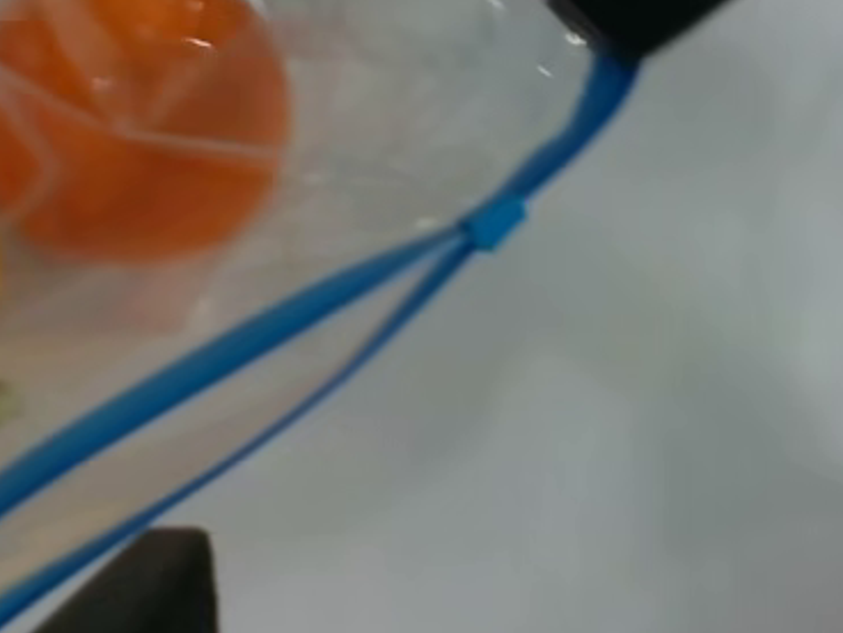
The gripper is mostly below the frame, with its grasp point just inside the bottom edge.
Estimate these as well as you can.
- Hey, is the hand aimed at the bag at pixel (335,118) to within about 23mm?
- No.
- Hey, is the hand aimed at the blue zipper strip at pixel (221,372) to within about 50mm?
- No.
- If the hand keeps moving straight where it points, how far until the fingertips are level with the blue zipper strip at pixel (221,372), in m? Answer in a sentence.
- Projected onto the approach axis, the distance from the fingertips to the blue zipper strip at pixel (221,372) comes to 0.194m.
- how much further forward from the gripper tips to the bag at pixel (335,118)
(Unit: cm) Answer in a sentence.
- Depth-wise, along the approach, the bag at pixel (335,118) lies in front of the fingers by 25.4cm.
